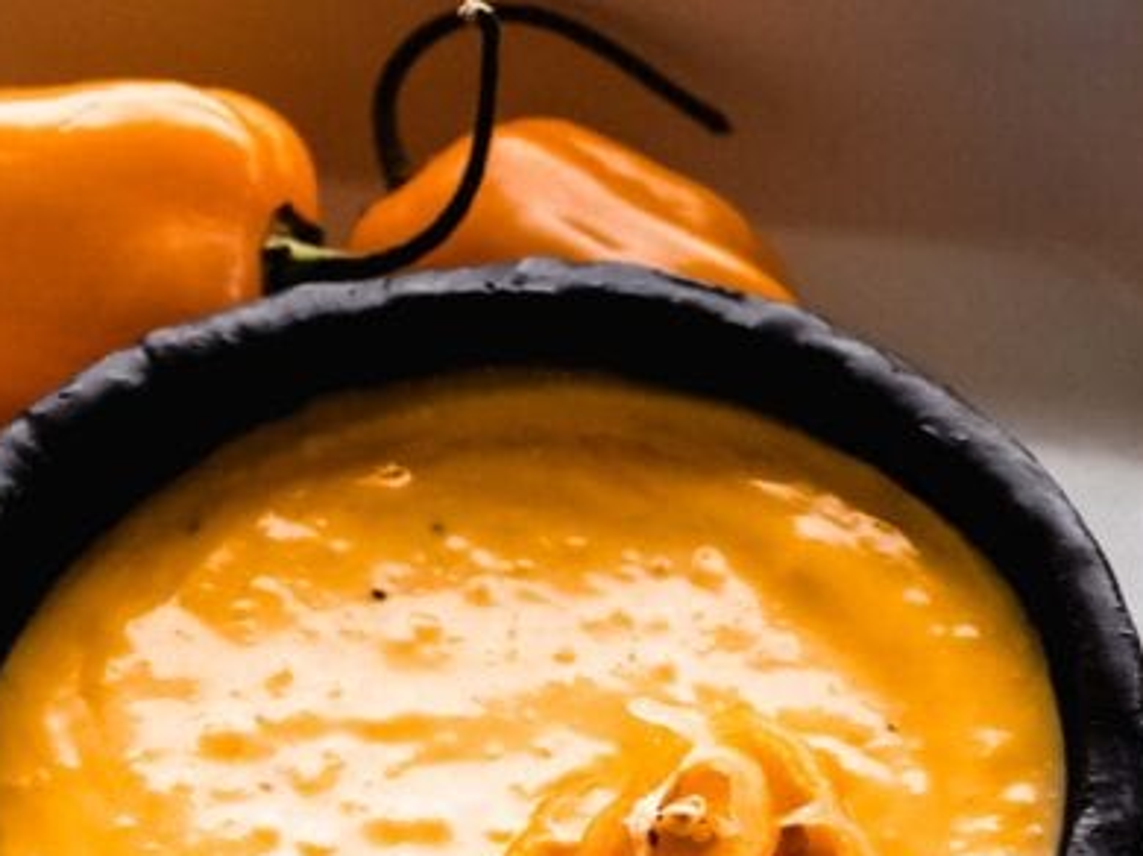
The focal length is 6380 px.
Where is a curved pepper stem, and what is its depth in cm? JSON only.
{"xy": [529, 24], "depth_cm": 63.4}
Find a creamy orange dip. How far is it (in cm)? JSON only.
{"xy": [517, 801], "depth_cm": 55.7}
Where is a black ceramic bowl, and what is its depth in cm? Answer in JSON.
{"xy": [643, 347], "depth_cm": 58.1}
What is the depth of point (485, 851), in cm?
55.2
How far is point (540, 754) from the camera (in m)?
0.560
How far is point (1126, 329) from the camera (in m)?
0.631
